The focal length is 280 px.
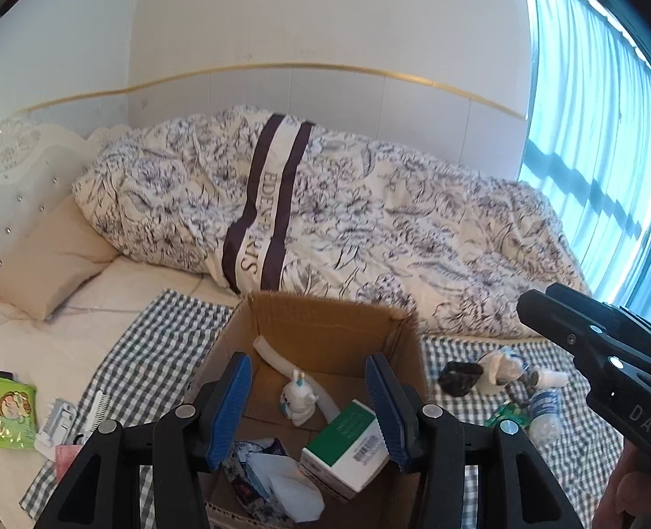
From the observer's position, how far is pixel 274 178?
2.288 ft

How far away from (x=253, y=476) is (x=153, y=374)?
24.7cm

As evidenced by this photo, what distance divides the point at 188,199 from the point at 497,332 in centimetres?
77.1

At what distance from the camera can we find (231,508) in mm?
212

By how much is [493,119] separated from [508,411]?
3.981ft

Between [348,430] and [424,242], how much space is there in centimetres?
47.5

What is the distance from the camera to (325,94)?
1.034 m

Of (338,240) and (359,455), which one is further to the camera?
(338,240)

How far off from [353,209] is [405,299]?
0.301 metres

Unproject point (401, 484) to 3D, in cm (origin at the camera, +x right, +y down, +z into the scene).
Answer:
(8.6, 23.2, 21.6)

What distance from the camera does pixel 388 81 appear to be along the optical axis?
3.200 ft

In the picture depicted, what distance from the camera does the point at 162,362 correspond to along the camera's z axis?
37.8cm

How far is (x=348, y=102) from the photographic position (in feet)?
3.414

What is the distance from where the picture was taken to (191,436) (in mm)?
61

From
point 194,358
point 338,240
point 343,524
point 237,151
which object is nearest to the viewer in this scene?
point 343,524

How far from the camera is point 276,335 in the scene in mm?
384

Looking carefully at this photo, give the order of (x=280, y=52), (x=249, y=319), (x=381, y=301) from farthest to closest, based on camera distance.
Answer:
(x=280, y=52) → (x=381, y=301) → (x=249, y=319)

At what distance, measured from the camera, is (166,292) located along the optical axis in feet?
1.687

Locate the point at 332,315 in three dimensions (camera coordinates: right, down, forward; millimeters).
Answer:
(9, 66, 355)

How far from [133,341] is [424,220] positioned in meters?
0.707

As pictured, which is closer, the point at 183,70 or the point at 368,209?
the point at 368,209

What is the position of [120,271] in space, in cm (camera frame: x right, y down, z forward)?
(-54.2, 0.7, 58.5)

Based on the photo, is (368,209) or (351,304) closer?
(351,304)
